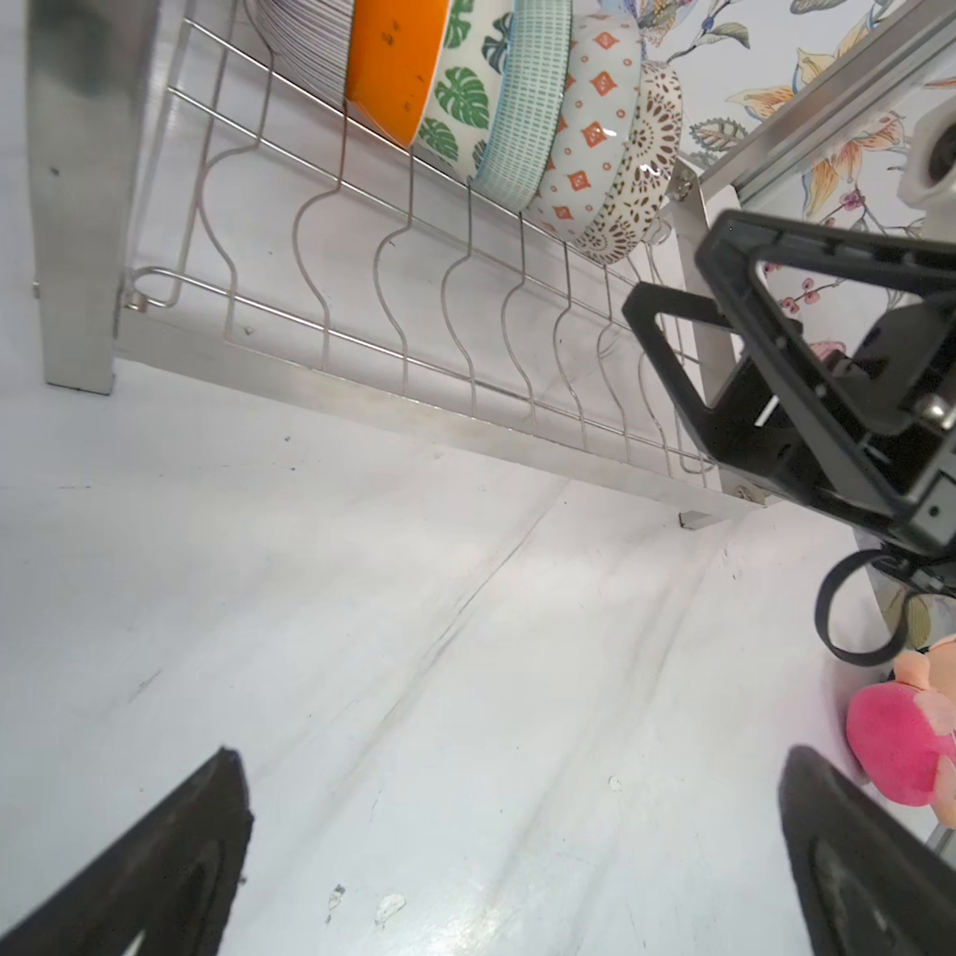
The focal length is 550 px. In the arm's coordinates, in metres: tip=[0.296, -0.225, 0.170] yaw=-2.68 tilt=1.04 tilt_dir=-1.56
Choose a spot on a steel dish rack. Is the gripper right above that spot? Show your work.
Steel dish rack: at (81, 209)
Where the gripper would land: (265, 759)
Offset right in the picture ≈ -0.091 m
Offset up in the picture ≈ 0.122 m
Picture right, in the arm's axes = (cos(yaw), sin(yaw)) = (cos(-2.68), sin(-2.68)) = (-0.895, -0.445)
Picture up, in the arm's axes = (-sin(yaw), cos(yaw)) = (0.445, -0.895)
Move = offset right * picture right + offset up * picture up = -0.091 * (-0.895, -0.445) + 0.122 * (0.445, -0.895) = (0.136, -0.069) m
Goal = tip + move = (0.296, -0.225) + (0.136, -0.069) = (0.432, -0.294) m
Distance to move = sqrt(0.136^2 + (-0.069)^2) = 0.153 m
Lined up (within 0.02 m)? 0.153 >= 0.02, so no
